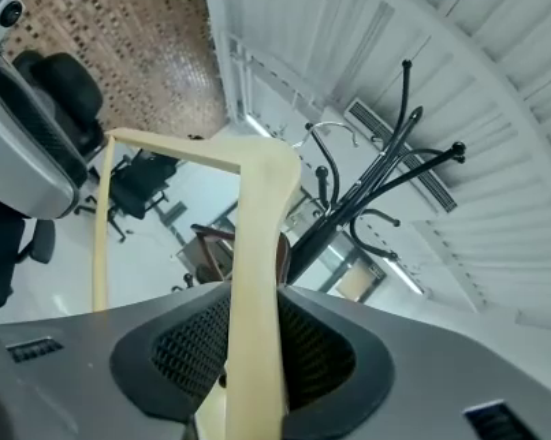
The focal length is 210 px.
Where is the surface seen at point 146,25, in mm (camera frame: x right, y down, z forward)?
(-1612, -2411, 1625)

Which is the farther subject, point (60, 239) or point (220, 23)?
point (220, 23)

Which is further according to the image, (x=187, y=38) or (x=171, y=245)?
(x=171, y=245)

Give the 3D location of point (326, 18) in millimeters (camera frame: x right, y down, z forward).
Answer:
(682, -2305, 1748)

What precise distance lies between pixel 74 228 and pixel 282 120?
14.786 ft

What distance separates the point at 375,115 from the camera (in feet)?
7.179

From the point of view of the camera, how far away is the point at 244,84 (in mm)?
3742

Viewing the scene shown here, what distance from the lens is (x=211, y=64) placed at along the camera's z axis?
3205 millimetres

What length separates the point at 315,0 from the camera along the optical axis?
5.255 ft

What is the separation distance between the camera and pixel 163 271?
3.386 m

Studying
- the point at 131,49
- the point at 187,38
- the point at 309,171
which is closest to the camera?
the point at 131,49

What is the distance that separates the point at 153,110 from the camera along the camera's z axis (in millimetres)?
3058

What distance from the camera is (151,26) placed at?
168.7cm

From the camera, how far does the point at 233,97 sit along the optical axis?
4649 millimetres

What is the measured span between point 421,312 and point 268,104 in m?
7.011

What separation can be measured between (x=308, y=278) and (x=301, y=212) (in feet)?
6.226

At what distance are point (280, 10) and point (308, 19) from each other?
486 mm

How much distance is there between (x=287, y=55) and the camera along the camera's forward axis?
105.97 inches

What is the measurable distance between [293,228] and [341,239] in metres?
1.503

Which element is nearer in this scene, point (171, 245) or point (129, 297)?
point (129, 297)

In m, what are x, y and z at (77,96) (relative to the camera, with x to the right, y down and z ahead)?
(-0.948, -0.546, 0.624)

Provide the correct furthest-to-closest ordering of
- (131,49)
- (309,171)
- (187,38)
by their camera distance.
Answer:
(309,171), (187,38), (131,49)

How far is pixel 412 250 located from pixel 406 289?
1.877m
